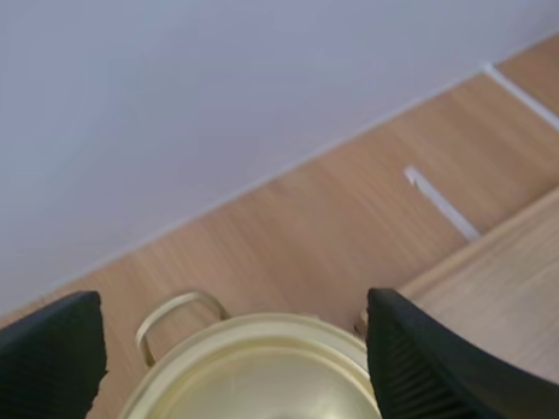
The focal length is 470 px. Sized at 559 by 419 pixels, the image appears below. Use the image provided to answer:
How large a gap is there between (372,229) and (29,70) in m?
0.28

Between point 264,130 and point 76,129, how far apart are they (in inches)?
5.69

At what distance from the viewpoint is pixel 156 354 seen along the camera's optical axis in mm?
343

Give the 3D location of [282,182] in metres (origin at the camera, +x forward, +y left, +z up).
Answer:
(0.423, -0.003, 0.025)

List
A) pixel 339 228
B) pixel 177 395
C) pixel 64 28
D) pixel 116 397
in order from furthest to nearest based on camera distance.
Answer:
pixel 339 228 > pixel 116 397 > pixel 177 395 > pixel 64 28

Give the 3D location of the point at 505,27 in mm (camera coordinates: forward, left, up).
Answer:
(451, -223, 181)

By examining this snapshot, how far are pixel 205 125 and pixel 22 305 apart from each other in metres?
0.20

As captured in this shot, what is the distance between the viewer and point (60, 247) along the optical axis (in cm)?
33.4

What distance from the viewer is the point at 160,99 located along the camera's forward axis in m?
0.28

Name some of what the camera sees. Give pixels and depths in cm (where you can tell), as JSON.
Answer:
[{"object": "tray", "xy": [541, 290], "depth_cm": 35.6}, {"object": "loop handle", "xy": [181, 299]}, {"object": "closed pot", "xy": [205, 412], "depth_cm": 25.7}]

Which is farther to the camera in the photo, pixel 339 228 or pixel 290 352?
pixel 339 228

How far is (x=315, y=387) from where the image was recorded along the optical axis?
26.2 cm

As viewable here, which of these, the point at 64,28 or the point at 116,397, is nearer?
the point at 64,28

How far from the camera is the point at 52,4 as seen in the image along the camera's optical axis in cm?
19.9

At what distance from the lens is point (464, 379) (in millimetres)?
70

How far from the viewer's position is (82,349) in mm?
108

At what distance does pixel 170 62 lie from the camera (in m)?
0.26
